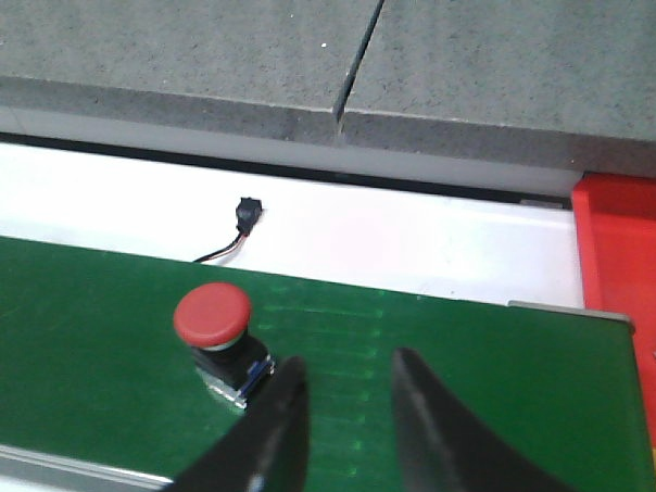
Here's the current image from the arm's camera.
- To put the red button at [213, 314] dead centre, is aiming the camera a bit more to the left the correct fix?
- yes
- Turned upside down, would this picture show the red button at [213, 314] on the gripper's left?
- no
